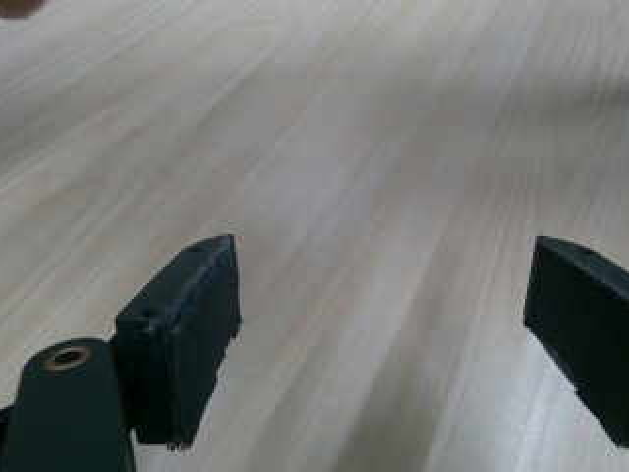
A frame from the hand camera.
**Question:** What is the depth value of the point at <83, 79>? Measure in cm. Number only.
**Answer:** 21.2

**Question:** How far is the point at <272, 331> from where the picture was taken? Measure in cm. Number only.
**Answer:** 14.3

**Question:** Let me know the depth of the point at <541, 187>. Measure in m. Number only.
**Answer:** 0.175

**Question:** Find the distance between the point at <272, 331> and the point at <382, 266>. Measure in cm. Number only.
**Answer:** 4.6

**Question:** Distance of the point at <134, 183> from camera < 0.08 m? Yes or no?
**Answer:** No.

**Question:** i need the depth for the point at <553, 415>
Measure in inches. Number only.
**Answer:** 5.0

